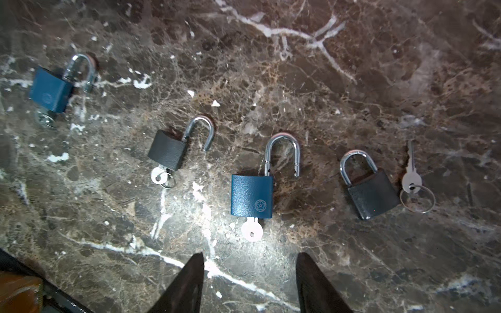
Seen from the gripper's frame, the fingertips reach the closed black padlock by moving 9.8 centimetres to the right, 0.6 centimetres up and 4.8 centimetres forward.
The key is located 6.5 centimetres from the end effector's fingertips.
